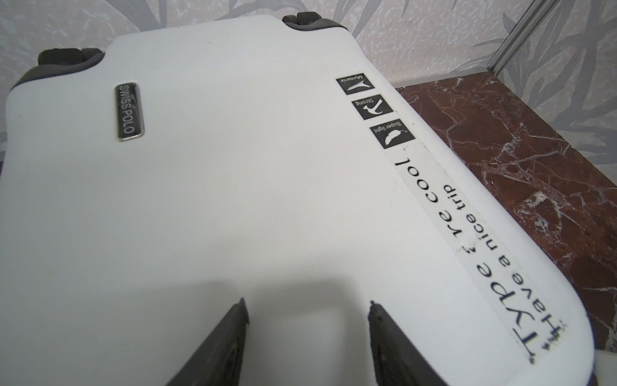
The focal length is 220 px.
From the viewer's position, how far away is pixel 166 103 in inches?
6.21

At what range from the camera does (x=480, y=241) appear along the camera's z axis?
11.9 cm

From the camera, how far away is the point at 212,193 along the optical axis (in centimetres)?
12.6

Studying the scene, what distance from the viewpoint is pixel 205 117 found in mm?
154

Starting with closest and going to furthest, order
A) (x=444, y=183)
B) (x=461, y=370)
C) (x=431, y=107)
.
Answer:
(x=461, y=370) < (x=444, y=183) < (x=431, y=107)

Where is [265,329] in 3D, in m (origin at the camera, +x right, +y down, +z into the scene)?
(-0.018, 0.055, 0.096)

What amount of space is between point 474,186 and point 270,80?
0.16 metres

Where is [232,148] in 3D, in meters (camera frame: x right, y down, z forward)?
(-0.049, -0.027, 0.142)

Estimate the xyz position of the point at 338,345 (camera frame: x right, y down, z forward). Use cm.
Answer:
(1.3, 6.1, 9.4)

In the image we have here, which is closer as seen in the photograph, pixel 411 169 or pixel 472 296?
pixel 472 296

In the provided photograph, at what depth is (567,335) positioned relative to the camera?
3.96 inches

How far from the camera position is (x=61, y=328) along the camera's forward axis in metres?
0.09

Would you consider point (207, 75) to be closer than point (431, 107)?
Yes

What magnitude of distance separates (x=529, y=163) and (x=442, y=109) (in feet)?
0.64

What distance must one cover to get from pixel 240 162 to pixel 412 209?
106 mm

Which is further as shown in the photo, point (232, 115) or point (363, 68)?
point (363, 68)

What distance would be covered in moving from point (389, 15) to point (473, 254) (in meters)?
0.49

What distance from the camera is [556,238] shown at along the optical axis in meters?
0.37

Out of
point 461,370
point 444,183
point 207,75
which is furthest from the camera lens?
point 207,75

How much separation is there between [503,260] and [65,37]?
21.16 inches

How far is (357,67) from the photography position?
0.627ft

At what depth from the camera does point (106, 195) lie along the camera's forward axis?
0.400 ft

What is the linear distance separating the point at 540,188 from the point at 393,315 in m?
0.52
